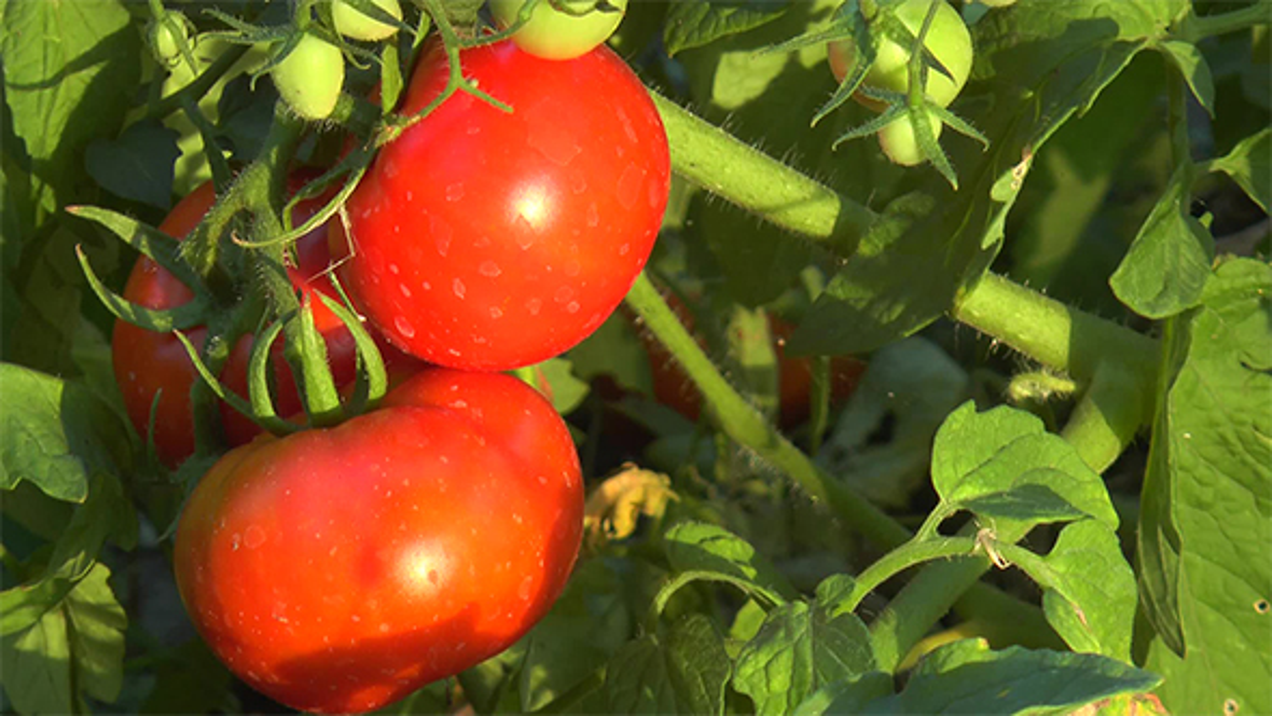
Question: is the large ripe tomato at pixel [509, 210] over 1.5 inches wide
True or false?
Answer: True

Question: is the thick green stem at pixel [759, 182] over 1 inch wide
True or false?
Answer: False

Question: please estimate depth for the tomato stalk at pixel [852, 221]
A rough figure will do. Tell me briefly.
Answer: It's roughly 21 inches from the lens.

